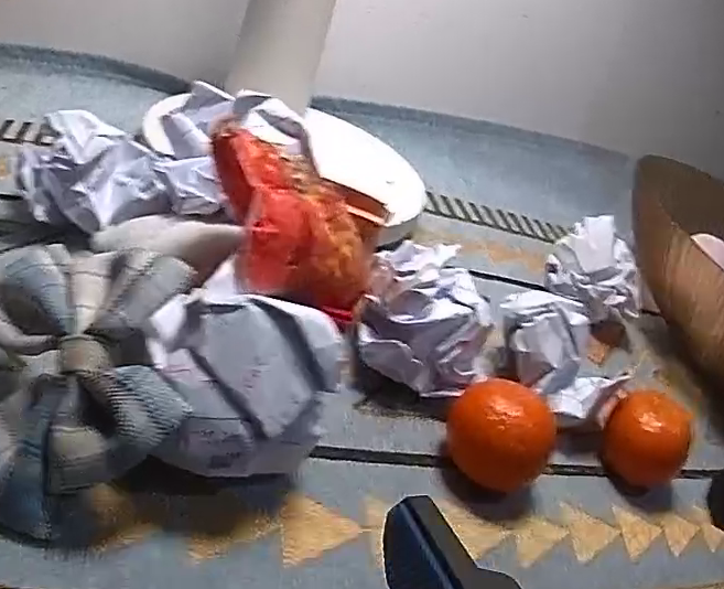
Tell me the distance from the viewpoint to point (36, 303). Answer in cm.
It's about 16.4 cm away.
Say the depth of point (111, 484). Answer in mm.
It's roughly 172 mm from the lens.
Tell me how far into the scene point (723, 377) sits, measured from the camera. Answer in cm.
Point (723, 377) sits about 32.5 cm away.
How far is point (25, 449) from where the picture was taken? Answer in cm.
Close to 14.6 cm.
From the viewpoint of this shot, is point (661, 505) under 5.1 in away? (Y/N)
N
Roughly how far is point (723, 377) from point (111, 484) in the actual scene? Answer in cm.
approx 30.6 cm
